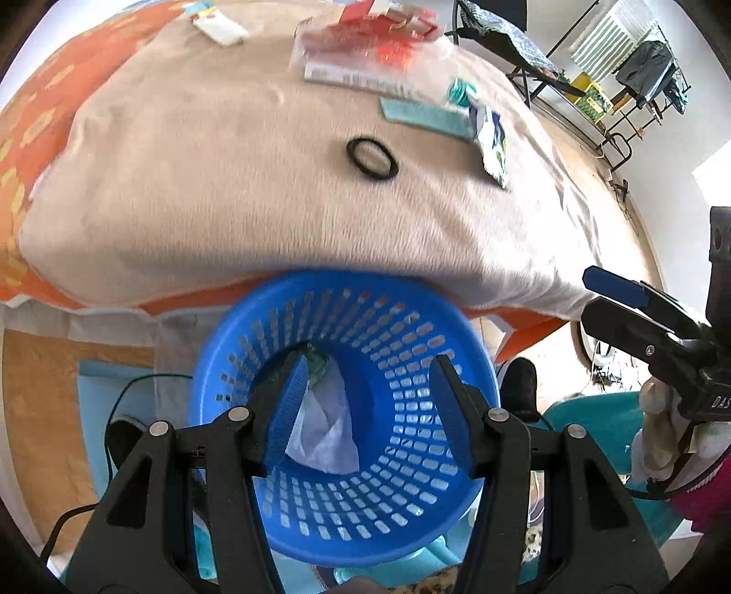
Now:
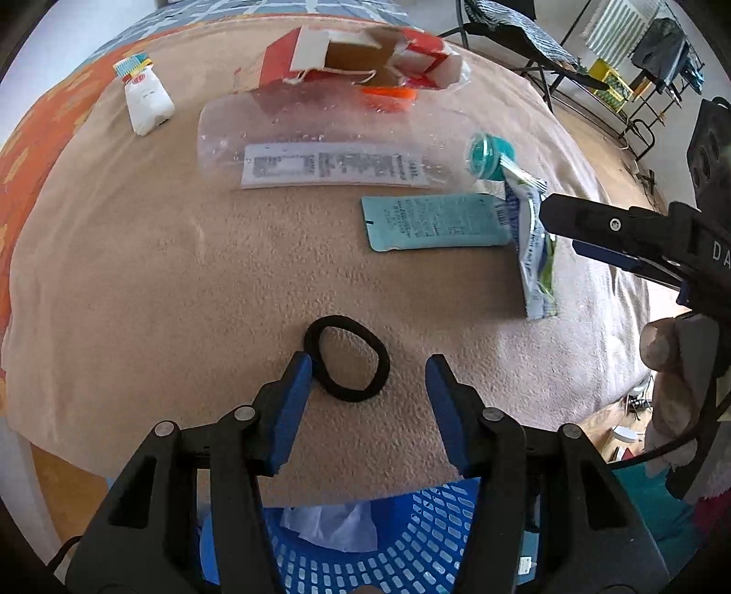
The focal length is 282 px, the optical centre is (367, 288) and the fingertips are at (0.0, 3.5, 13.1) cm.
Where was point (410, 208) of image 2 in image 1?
[409, 107]
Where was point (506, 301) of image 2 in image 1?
[472, 167]
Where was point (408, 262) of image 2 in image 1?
[407, 130]
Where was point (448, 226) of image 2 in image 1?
[432, 119]
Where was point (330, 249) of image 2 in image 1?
[361, 113]
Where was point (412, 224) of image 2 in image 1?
[410, 114]
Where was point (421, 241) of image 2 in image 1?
[416, 120]
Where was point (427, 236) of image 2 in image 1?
[419, 120]
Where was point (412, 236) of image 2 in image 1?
[410, 118]
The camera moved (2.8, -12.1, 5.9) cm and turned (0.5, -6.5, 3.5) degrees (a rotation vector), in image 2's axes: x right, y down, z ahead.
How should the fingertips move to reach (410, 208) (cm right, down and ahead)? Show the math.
In image 1: (409, 107)
Lens distortion: too large to triangulate
Estimated depth ≈ 15.2 cm
Right of the camera ≈ 2.4 cm
Down from the camera ≈ -4.5 cm
Offset = (right, down, depth) - fingertips = (2.4, -4.5, 15.2) - (0.0, 3.5, 13.1) = (2.4, -8.0, 2.1) cm
Would closing now pinch that exact spot? no
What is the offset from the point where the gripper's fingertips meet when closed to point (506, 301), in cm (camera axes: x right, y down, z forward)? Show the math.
In image 1: (472, 167)
Lens distortion: too large to triangulate
Estimated depth ≈ 15.5 cm
Right of the camera ≈ 8.4 cm
Down from the camera ≈ 0.8 cm
Offset = (right, down, depth) - fingertips = (8.4, 0.8, 15.5) - (0.0, 3.5, 13.1) = (8.4, -2.7, 2.4) cm
Would closing now pinch that exact spot? no
